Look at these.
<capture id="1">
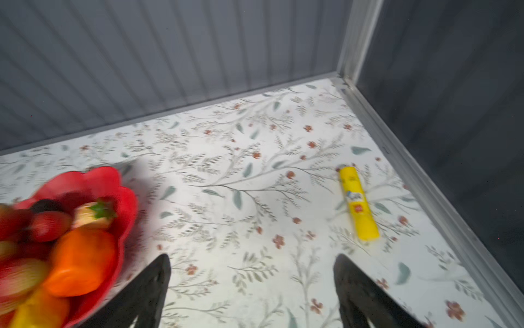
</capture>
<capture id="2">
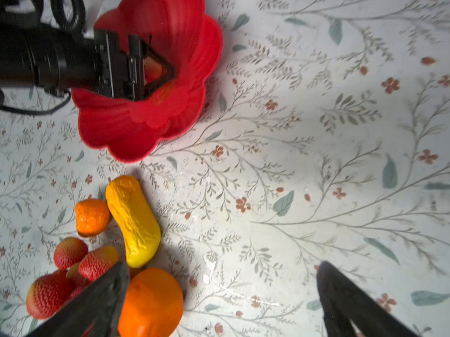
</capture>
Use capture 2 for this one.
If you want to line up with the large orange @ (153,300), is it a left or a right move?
Left
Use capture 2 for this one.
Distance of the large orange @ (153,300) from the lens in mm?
201 millimetres
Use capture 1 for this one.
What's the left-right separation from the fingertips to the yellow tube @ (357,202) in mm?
147 millimetres to the right
